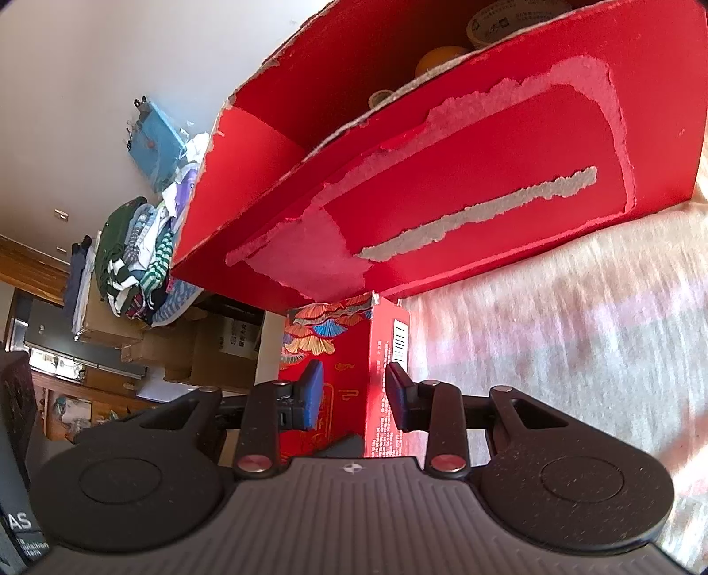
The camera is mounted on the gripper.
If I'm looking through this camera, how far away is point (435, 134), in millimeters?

91mm.

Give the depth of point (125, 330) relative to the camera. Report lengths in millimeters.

900mm.

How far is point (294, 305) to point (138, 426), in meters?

0.150m.

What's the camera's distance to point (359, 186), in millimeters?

113mm.

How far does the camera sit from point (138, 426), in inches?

2.4in.

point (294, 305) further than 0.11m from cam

Yep.

